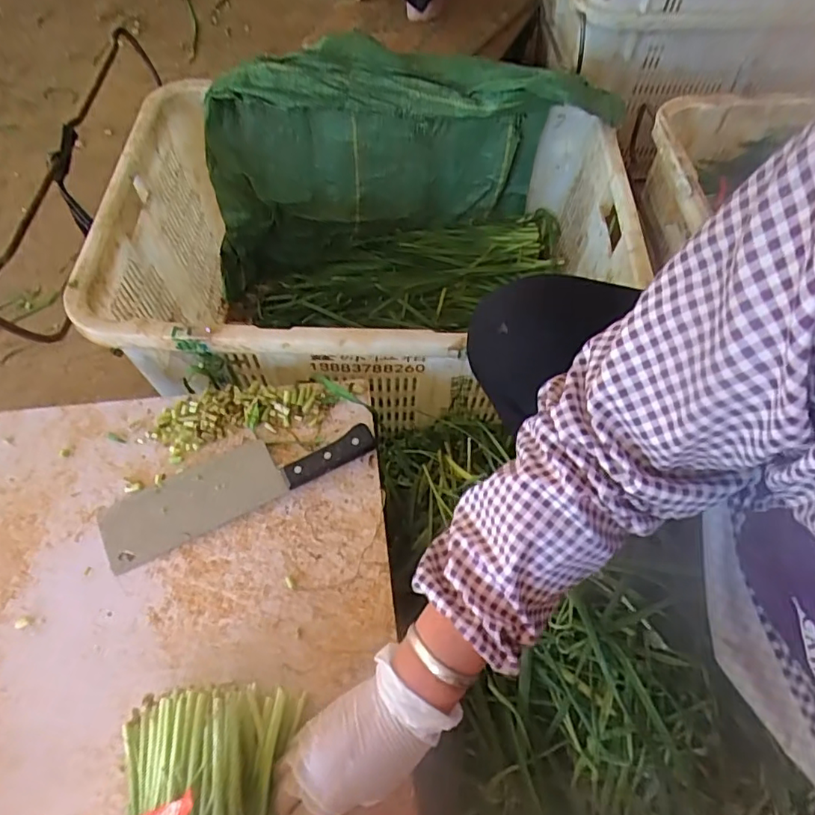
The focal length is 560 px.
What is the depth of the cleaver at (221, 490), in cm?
55.0
